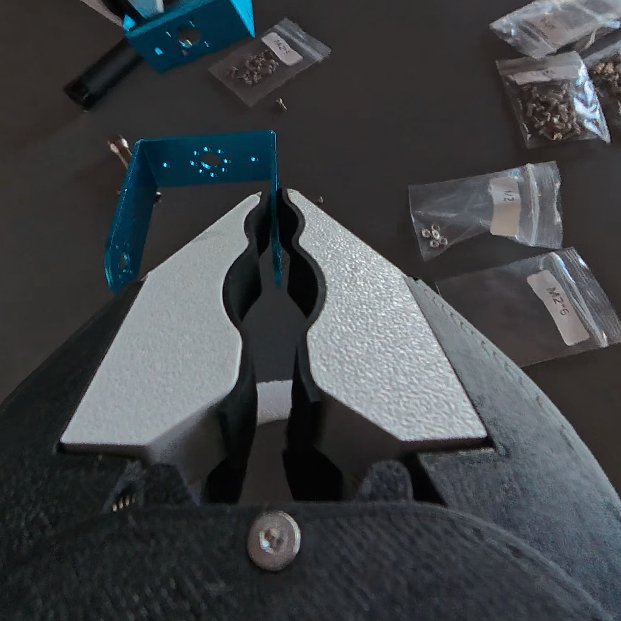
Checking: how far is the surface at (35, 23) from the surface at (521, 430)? 34.4 centimetres
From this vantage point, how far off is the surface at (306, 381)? 7.7 centimetres
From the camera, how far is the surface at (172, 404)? 7.2 centimetres
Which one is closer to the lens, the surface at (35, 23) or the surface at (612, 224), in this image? the surface at (612, 224)
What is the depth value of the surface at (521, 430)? 7.2 centimetres
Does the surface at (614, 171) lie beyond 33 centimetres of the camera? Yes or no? no
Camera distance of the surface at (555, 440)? 7.2 centimetres
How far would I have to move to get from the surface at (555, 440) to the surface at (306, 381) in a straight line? 3.7 centimetres
